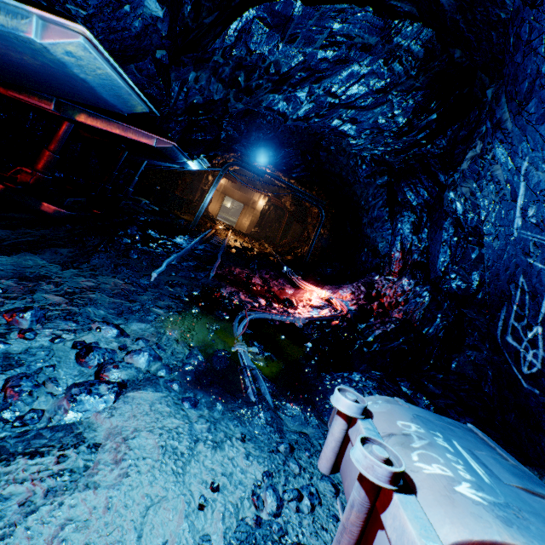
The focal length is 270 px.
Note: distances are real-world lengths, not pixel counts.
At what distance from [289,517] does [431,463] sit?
911 millimetres

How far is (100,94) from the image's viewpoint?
2.91m

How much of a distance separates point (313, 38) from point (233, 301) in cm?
425

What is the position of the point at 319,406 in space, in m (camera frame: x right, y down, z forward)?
(0.54, 1.53, 3.11)

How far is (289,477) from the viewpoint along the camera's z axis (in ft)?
6.35

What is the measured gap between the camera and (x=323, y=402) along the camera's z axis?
125 inches

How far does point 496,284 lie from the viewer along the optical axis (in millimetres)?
2777

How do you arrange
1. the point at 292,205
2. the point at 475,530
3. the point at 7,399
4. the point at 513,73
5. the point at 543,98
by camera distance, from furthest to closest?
the point at 292,205 > the point at 513,73 > the point at 543,98 > the point at 7,399 > the point at 475,530

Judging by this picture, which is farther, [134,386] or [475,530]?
[134,386]

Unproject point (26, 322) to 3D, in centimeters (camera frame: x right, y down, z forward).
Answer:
(-198, 40, 220)

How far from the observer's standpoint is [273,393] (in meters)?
3.03

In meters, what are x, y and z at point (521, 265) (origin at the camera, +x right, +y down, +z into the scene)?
(2.22, -0.06, 2.43)

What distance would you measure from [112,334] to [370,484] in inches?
95.8

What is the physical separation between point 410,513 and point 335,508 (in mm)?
770

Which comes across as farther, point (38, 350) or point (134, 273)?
point (134, 273)

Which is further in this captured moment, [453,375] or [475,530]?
[453,375]

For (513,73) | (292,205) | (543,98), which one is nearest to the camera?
(543,98)

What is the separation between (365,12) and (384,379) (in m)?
4.61

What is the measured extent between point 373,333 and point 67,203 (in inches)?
256

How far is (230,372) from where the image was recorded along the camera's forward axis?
309 centimetres

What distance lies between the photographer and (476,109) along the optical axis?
4.04 meters

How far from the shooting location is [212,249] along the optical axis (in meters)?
8.69

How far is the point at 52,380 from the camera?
188 cm
